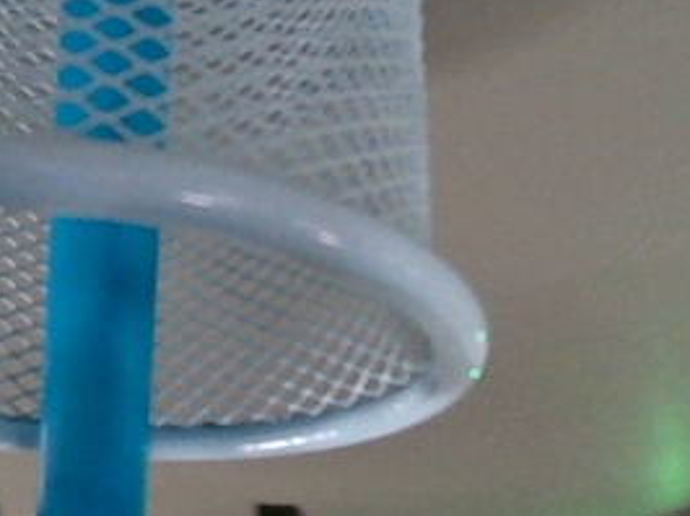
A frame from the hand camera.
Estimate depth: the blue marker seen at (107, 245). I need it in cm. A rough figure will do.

Around 13 centimetres

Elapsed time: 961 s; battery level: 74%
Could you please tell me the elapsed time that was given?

961 s

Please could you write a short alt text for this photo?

White mesh holder with a blue stick-like object inside.

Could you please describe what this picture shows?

A close-up of a white mesh container with a smooth rounded rim and a long blue object sticking out of it, against a plain greyish-beige background with a faint green glow at the lower right.

